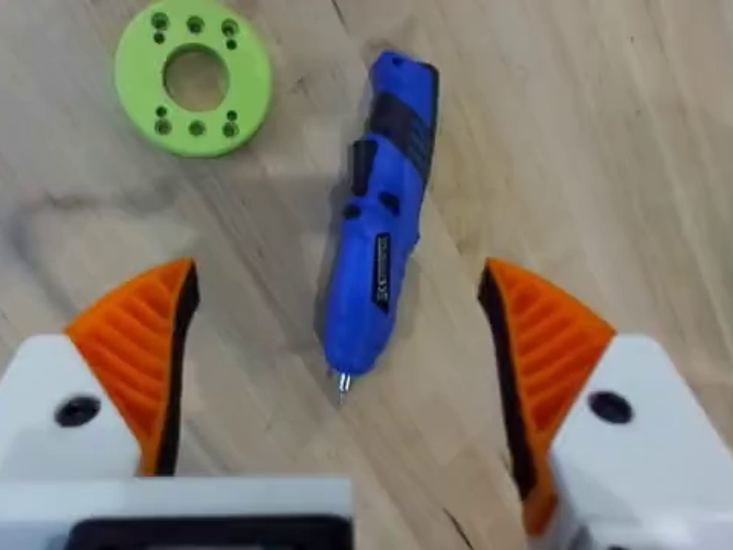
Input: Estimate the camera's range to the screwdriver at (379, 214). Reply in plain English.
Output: Roughly 13 in.
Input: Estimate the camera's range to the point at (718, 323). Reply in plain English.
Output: Roughly 20 in.
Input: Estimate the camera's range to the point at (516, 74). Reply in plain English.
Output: Roughly 16 in.
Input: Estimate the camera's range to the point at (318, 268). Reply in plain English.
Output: Roughly 15 in.
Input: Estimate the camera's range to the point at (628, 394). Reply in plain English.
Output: Roughly 6 in.
